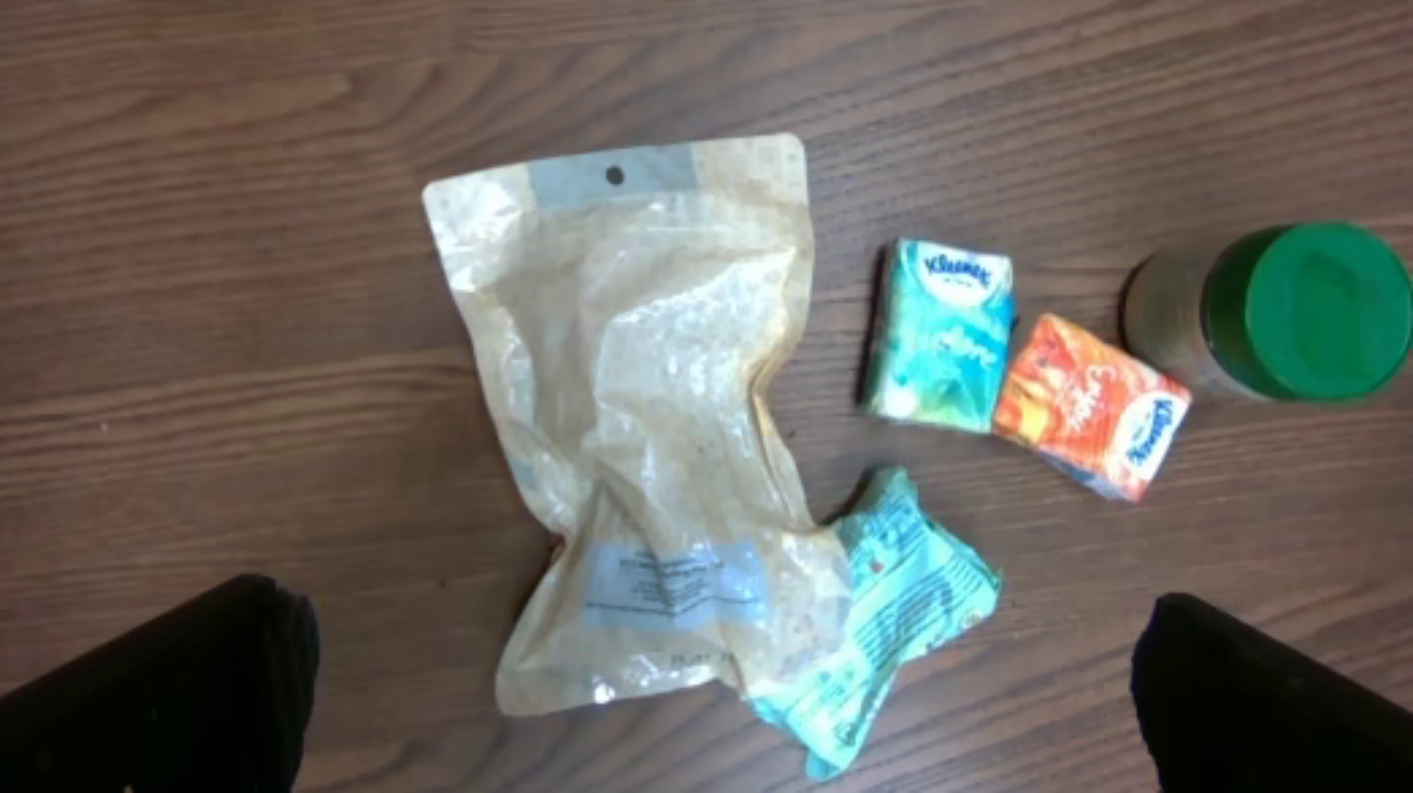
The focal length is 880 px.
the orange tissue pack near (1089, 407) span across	73 mm.
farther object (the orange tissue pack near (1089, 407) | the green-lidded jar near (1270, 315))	The orange tissue pack.
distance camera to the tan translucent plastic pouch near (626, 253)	342 mm.
